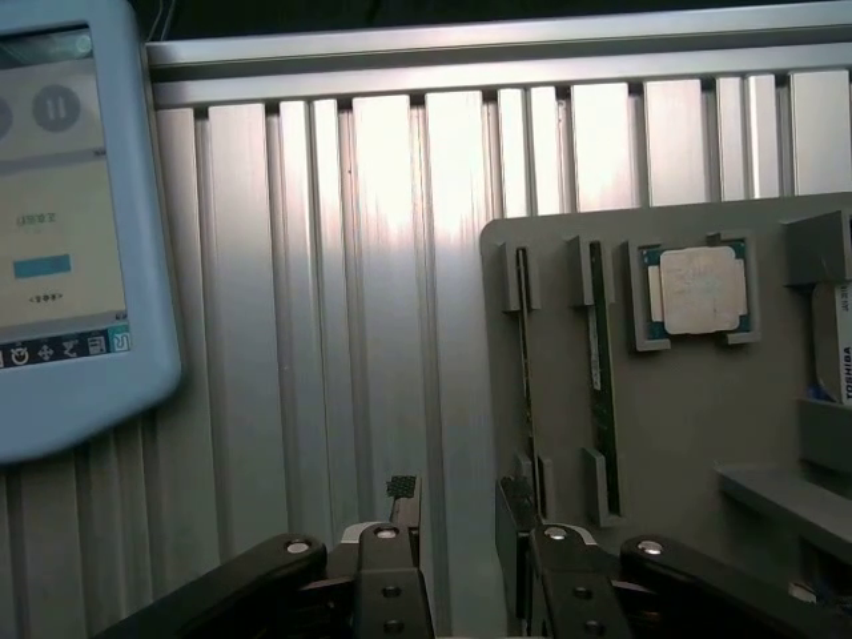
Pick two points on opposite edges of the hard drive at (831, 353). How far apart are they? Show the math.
Actual size ≈ 5.7 cm
Edges: (831, 284), (831, 397)
Apparent size = 397 − 284 = 113 px
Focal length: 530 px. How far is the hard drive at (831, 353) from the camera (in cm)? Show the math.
Distance from the camera = focal length × actual size / apparent size = 530 × 5.7 / 113 = 26.7 cm
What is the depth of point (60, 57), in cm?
26.0
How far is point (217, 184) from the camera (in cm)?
28.9
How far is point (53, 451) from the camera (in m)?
0.256
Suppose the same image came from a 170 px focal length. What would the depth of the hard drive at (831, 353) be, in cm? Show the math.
Distance from the camera = focal length × actual size / apparent size = 170 × 5.7 / 113 = 8.6 cm
